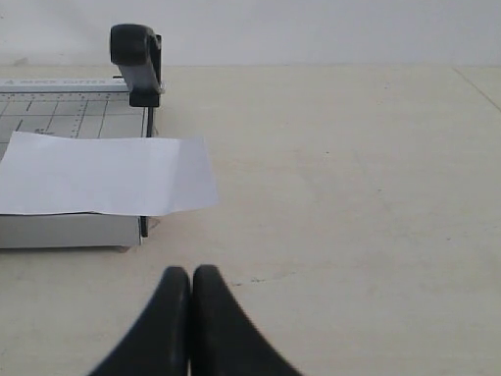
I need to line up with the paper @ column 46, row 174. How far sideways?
116 millimeters left
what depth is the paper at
400 millimeters
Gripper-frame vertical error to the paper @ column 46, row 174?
68 millimeters down
